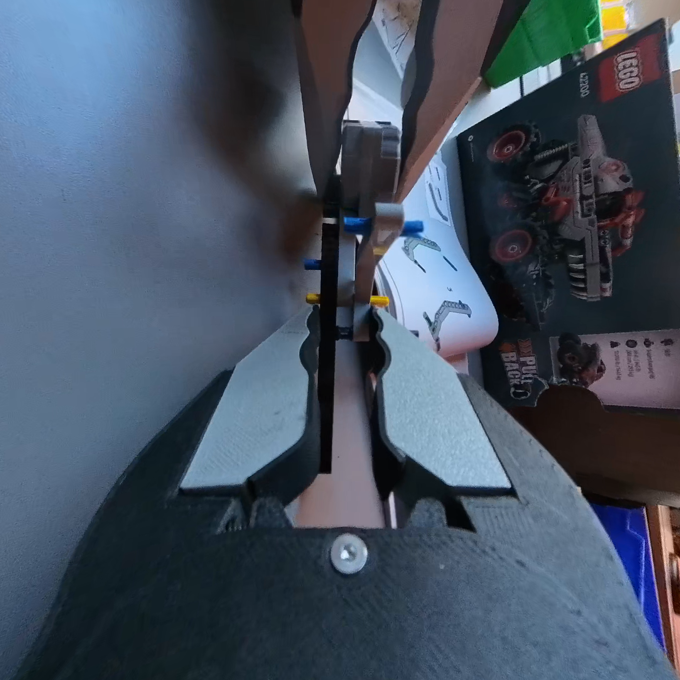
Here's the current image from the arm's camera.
Could you estimate how far point column 270, row 173 is from the camera?
Answer: approx. 6.1 inches
Would you say the green bin at column 557, row 22 lies more than 7 inches from where the camera is? True or false?
Answer: true
delta depth the black beam at column 327, row 370 vs the grey block at column 371, row 162?
Answer: approx. 0.9 inches
quick q: point column 409, row 92 farther from cam than point column 520, row 180? True or false?
Answer: false
Of point column 84, row 289 and point column 340, row 207, which one is farther from the camera?
Answer: point column 340, row 207
how much farther is point column 4, row 57 compared to point column 396, row 440
Answer: approx. 0.8 inches
Work out how far the grey beam at column 347, row 266 is from the camera's viewpoint.
Answer: approx. 5.5 inches
What's the as-the-crow-flies distance from the grey block at column 371, row 162 to the green bin at column 557, row 22?
Answer: approx. 13.5 inches
